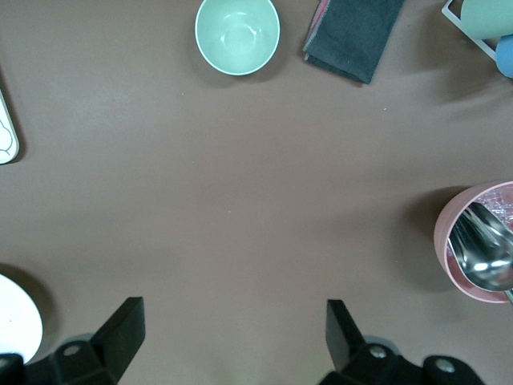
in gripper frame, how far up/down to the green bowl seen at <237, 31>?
up: 27.2 centimetres

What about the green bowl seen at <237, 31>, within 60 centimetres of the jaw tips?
yes

